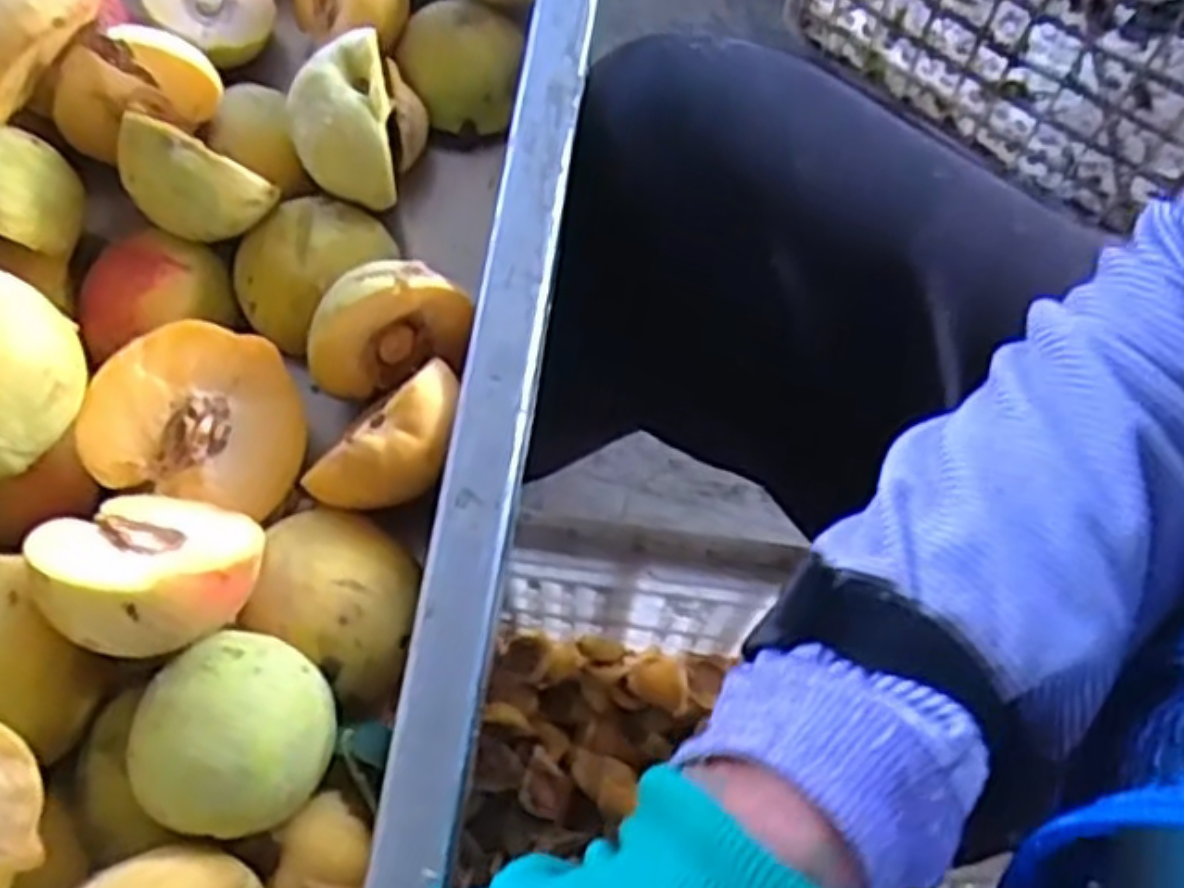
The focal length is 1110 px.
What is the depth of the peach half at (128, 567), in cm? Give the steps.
Edge pixels: (22, 555), (263, 555)
Physical span: about 7.0 cm
Span in the image = 263 - 22 = 241 px
Distance from the camera = focal length * physical span / span in the image = 1110 * 7.0 / 241 = 32.2 cm
